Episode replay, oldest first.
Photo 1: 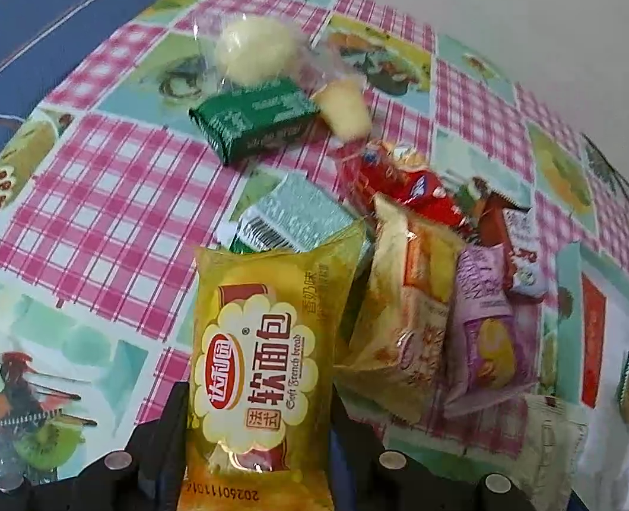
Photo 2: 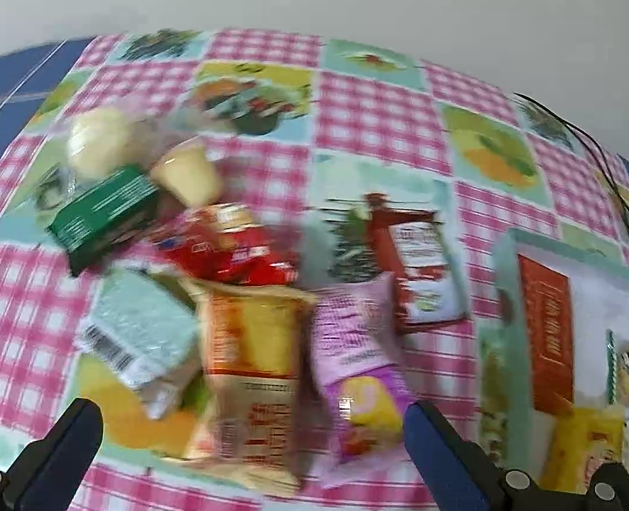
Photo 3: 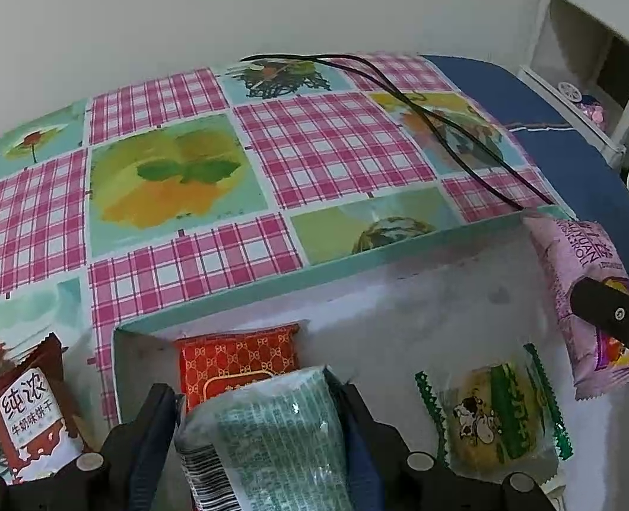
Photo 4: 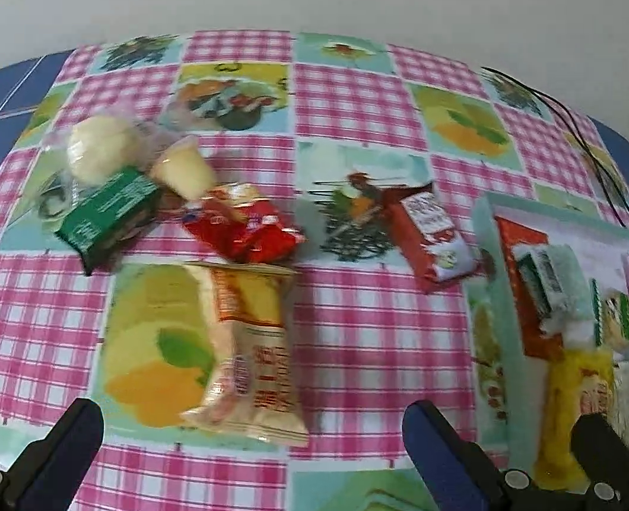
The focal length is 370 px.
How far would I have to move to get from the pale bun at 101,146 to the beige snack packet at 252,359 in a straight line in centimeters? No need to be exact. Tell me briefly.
About 19 centimeters apart.
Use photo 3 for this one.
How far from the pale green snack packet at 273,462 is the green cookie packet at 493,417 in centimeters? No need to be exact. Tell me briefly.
I get 11 centimeters.
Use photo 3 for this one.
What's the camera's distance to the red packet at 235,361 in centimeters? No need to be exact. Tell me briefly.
Approximately 15 centimeters.
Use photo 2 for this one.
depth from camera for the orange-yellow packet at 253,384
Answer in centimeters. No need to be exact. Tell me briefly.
Roughly 15 centimeters from the viewpoint.
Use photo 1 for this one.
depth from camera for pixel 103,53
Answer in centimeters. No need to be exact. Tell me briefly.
Estimated at 24 centimeters.
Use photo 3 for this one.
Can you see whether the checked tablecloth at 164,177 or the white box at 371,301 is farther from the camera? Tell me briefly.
I'd go with the checked tablecloth.
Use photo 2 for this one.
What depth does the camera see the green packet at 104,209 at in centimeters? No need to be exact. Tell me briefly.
The camera is 20 centimeters from the green packet at 104,209.
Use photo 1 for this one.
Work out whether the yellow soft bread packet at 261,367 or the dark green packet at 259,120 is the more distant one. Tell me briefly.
The dark green packet is further.
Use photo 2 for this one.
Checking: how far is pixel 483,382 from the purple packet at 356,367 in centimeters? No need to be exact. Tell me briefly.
About 11 centimeters apart.
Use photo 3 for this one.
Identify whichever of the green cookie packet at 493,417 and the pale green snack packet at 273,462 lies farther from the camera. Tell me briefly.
Looks like the green cookie packet.
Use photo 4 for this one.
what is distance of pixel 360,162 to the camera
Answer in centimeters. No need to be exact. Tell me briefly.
Roughly 30 centimeters.
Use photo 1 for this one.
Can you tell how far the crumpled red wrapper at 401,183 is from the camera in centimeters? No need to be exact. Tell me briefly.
Estimated at 19 centimeters.
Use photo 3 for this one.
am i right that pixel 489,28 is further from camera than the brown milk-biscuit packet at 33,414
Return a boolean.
True
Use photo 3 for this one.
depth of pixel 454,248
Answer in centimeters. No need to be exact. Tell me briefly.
The camera is 21 centimeters from pixel 454,248.
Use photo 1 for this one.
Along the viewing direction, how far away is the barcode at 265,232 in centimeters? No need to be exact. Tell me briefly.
Roughly 18 centimeters from the viewpoint.
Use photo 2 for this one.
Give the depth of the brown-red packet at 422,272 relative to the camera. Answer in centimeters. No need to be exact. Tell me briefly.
Roughly 21 centimeters.
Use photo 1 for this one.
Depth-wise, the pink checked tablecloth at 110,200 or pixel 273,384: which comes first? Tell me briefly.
Looks like pixel 273,384.
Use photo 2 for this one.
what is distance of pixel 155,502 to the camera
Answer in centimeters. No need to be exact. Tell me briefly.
14 centimeters or so.
